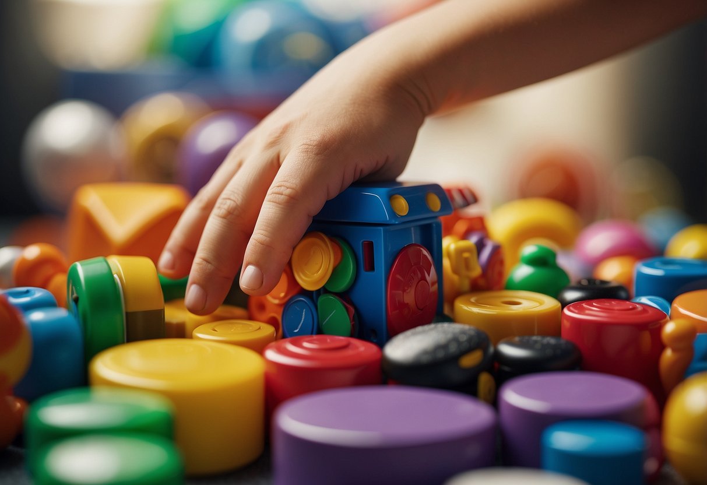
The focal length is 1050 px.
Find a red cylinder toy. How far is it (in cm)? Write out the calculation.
Position in the image: (318, 365)
Endpoints: (266, 373), (380, 355)
Size in pixels = sqrt((380 - 266)^2 + (373 - 355)^2) = 115 px
True size: about 3.7 cm
Depth = focal length * true size / size in pixels = 1050 * 3.7 / 115 = 33.8 cm
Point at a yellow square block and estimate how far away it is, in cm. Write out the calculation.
Position in the image: (123, 220)
Endpoints: (69, 231), (188, 201)
Size in pixels = sqrt((188 - 69)^2 + (231 - 201)^2) = 123 px
True size: about 6.0 cm
Depth = focal length * true size / size in pixels = 1050 * 6.0 / 123 = 51.2 cm
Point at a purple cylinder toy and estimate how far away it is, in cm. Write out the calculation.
Position in the image: (570, 404)
Endpoints: (498, 414), (657, 408)
Size in pixels = sqrt((657 - 498)^2 + (414 - 408)^2) = 159 px
True size: about 4.6 cm
Depth = focal length * true size / size in pixels = 1050 * 4.6 / 159 = 30.4 cm
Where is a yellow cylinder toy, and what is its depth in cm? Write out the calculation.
Position in the image: (196, 395)
Endpoints: (119, 345), (263, 439)
Size in pixels = sqrt((263 - 119)^2 + (439 - 345)^2) = 172 px
True size: about 5.2 cm
Depth = focal length * true size / size in pixels = 1050 * 5.2 / 172 = 31.7 cm
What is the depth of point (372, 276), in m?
0.393
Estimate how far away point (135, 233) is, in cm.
48.9
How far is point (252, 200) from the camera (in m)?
0.428
